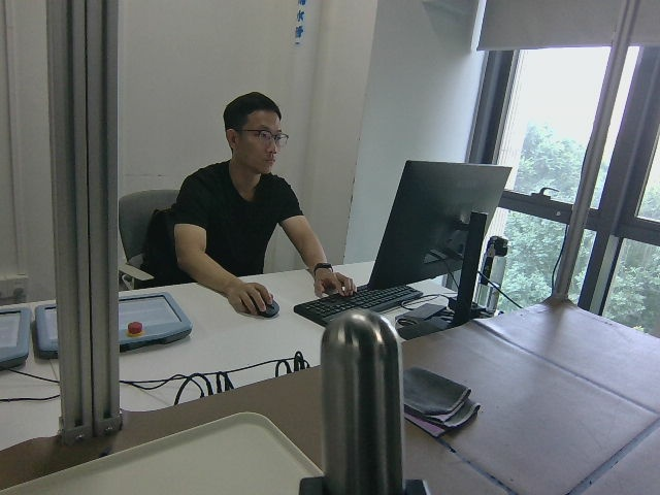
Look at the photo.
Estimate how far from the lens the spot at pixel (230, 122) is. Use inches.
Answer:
62.6in
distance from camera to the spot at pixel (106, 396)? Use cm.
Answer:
58.5cm
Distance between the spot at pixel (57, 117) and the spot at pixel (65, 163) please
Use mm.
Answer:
46mm
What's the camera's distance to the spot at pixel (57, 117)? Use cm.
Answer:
47.7cm
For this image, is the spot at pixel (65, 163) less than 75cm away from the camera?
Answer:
yes
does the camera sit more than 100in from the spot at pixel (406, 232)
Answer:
no
